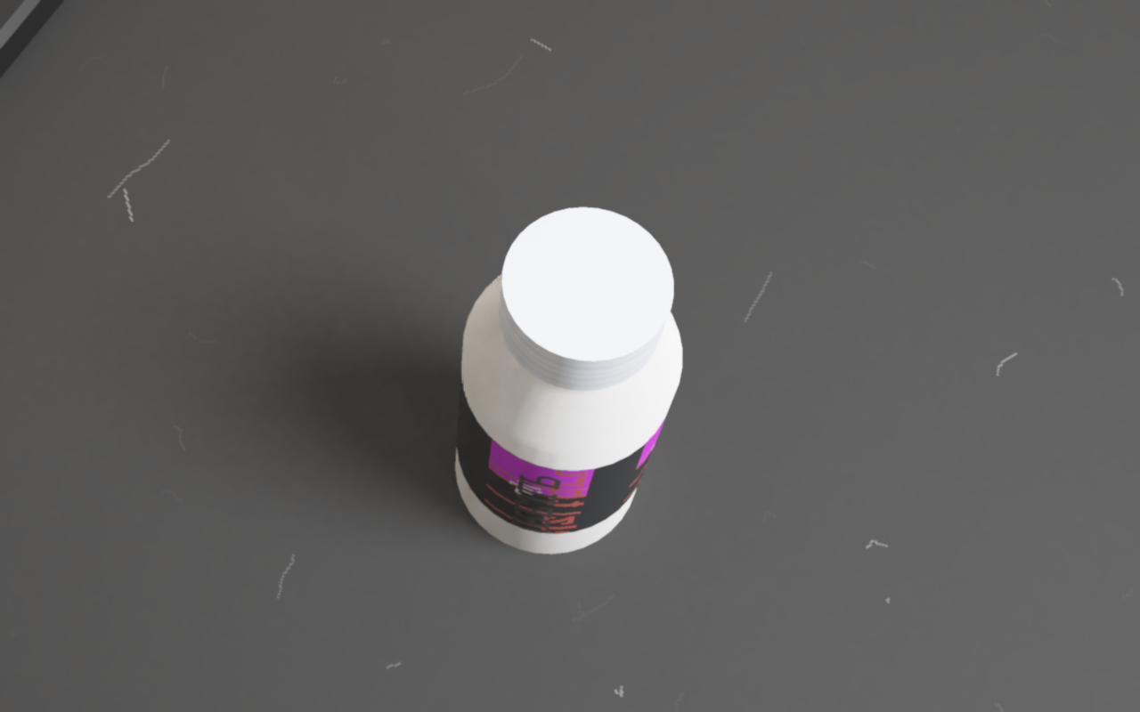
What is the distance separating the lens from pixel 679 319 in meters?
0.356

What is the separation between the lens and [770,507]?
33.8 centimetres

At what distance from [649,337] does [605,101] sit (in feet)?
0.476

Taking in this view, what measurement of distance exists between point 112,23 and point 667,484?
0.611 ft

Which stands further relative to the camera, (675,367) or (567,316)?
(675,367)

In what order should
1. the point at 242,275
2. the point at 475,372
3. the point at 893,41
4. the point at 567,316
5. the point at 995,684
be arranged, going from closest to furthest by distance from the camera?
the point at 567,316 → the point at 475,372 → the point at 995,684 → the point at 242,275 → the point at 893,41

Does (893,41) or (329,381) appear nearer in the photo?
(329,381)

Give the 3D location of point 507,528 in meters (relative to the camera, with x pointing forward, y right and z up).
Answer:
(0.318, -0.014, -0.038)

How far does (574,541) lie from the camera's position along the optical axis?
12.69 inches

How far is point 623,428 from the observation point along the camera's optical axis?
0.884ft

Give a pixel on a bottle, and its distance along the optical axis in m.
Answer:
(565,381), 0.256 m

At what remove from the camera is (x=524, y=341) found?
251 mm

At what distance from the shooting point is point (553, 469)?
0.914 feet

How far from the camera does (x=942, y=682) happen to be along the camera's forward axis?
1.063ft

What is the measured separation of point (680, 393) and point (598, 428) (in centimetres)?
8.4

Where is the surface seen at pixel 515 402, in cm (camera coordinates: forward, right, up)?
(26.6, -1.0, -0.9)

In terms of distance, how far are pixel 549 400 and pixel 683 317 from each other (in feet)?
0.329

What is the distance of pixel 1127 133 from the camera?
0.392 m
